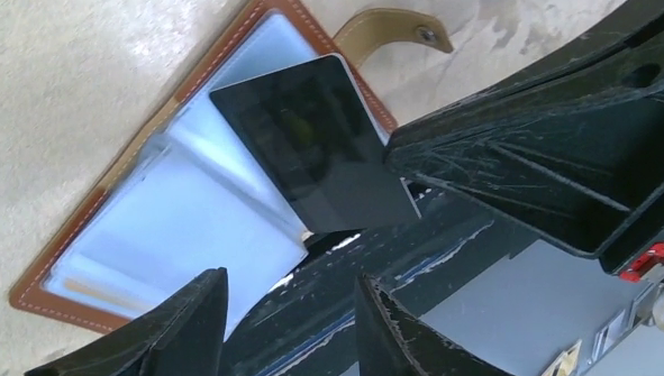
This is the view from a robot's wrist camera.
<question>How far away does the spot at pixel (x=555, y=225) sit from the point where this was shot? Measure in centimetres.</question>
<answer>It's about 17.4 centimetres away.</answer>
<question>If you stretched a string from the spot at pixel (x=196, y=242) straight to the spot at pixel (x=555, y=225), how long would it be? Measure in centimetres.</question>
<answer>Roughly 13.9 centimetres in a straight line.</answer>
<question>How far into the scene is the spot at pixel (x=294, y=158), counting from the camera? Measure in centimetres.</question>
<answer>Depth: 18.7 centimetres.</answer>
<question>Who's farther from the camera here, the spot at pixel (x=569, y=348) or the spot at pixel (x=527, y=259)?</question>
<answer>It would be the spot at pixel (x=569, y=348).</answer>
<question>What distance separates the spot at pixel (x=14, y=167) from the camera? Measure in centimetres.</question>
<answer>Roughly 15.7 centimetres.</answer>
